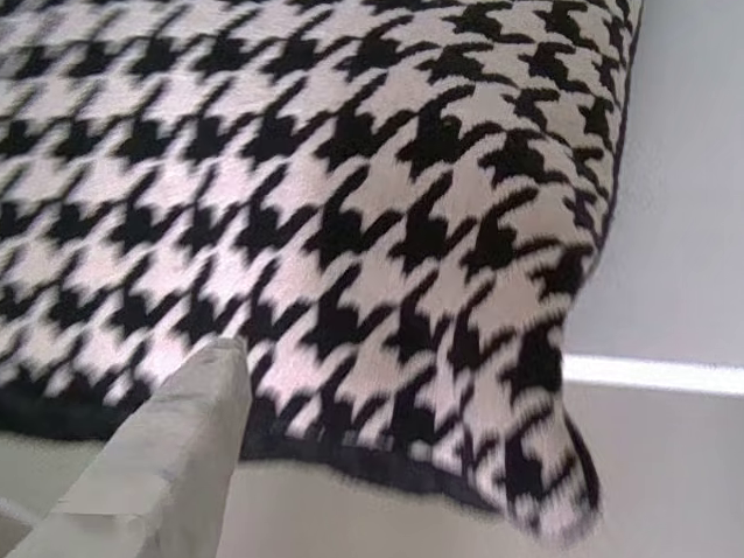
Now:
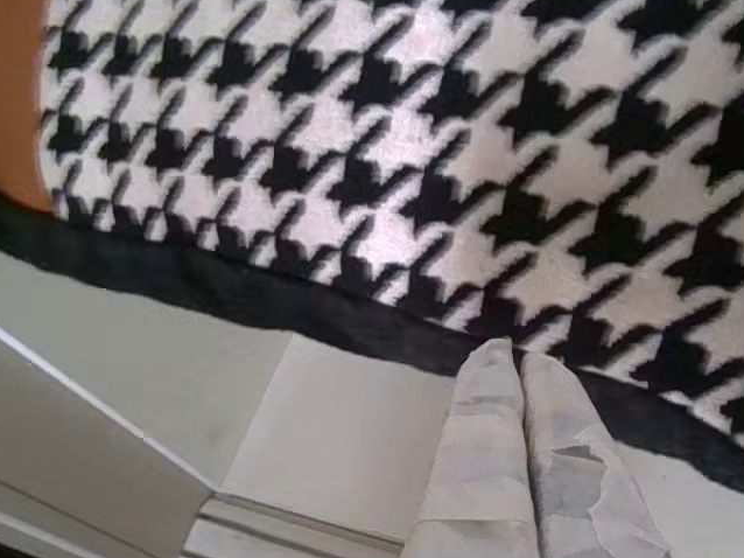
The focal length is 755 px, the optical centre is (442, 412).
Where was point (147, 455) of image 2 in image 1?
[11, 525]
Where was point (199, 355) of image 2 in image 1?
hidden
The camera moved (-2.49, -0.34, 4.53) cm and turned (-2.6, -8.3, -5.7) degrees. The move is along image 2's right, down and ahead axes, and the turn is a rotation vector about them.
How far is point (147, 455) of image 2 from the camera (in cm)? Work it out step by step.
Match in image 1: (11, 525)
Lens distortion: small
With the camera's turn undone = (11, 525) rotated by (2.6, 8.3, 5.7) degrees = (141, 449)
Parallax in x = 141 − 147 = -6 px, too small to triangulate
Estimated depth ≈ 68.4 cm
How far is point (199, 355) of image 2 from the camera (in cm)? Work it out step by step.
Match in image 1: hidden, so can't triangulate
Estimated depth ≈ 68.8 cm
